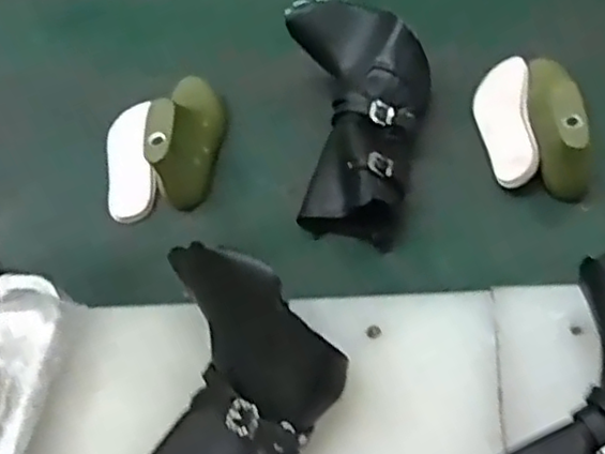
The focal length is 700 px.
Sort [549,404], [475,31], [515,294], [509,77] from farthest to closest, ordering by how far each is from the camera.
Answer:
1. [475,31]
2. [509,77]
3. [515,294]
4. [549,404]

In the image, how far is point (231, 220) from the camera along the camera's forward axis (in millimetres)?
674

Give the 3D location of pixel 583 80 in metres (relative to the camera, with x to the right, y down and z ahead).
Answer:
(0.277, -0.145, 0.674)

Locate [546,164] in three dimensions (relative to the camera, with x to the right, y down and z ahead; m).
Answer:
(0.217, -0.056, 0.608)

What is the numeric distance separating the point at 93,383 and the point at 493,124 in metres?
0.42

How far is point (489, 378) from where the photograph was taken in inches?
19.25

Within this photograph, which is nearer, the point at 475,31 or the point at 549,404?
the point at 549,404

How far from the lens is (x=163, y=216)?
702mm

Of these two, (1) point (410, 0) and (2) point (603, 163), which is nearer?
(2) point (603, 163)

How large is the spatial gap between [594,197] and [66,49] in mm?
638

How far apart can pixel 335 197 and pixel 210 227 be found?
0.13m

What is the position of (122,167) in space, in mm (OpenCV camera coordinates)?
(-180, -60, 737)

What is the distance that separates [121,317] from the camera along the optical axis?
1.872ft

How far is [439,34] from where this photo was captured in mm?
761

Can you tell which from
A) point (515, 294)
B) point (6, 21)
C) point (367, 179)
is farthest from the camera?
point (6, 21)

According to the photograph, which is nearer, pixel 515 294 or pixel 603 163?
pixel 515 294

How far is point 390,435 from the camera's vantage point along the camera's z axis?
477 mm

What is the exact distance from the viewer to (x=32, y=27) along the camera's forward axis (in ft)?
3.03

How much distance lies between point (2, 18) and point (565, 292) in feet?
2.57

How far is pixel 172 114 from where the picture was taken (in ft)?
2.20

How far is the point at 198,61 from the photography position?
840 millimetres

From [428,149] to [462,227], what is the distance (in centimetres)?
8.7

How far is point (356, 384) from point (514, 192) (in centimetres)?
24.3
